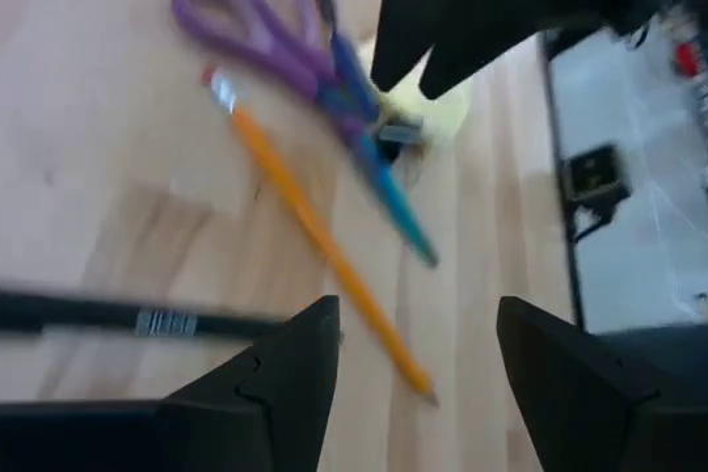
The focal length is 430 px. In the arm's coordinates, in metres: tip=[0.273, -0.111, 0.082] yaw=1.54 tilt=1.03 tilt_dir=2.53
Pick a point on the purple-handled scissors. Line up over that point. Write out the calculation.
Purple-handled scissors: at (295, 58)
Going straight down, the gripper lands at: (257, 361)
Offset right in the image: about -0.010 m (measured in the arm's xy plane; from this camera angle, the point appears right of the landing spot)
Offset up in the image: about 0.147 m
Image right, in the arm's axes = (cos(yaw), sin(yaw)) = (cos(1.54), sin(1.54)) = (0.031, 1.000)
Image up, in the arm's axes = (-sin(yaw), cos(yaw)) = (-1.000, 0.031)
Move = offset right * image right + offset up * image up = -0.010 * (0.031, 1.000) + 0.147 * (-1.000, 0.031) = (-0.147, -0.005) m
Goal = tip + move = (0.273, -0.111) + (-0.147, -0.005) = (0.126, -0.116) m
Length of the move = sqrt((-0.147)^2 + (-0.005)^2) = 0.147 m
Lined up already (within 0.02 m)? 0.147 >= 0.02, so no
